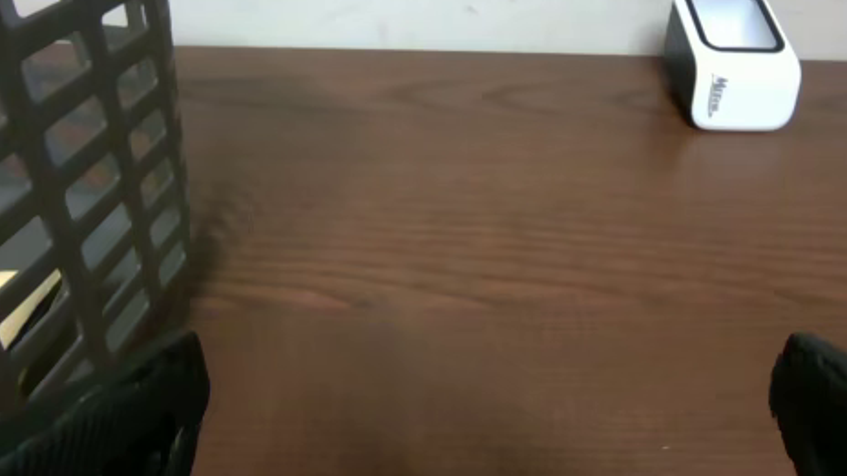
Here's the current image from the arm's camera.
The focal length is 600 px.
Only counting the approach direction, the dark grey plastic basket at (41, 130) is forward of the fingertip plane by 3 in.
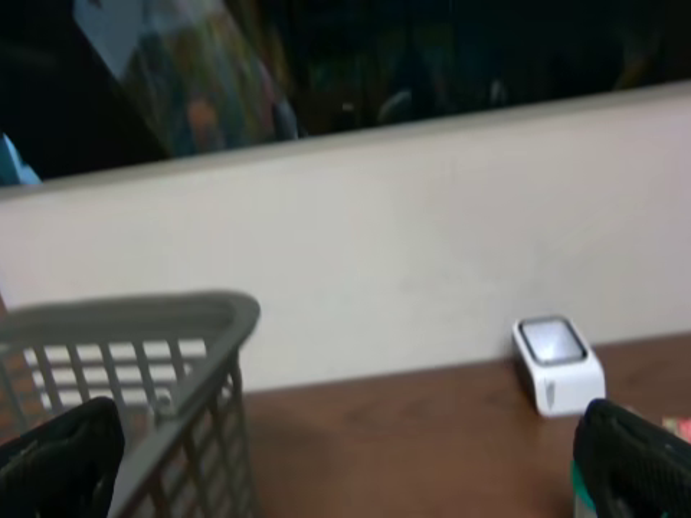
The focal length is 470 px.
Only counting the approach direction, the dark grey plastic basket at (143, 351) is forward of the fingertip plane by 10 in.
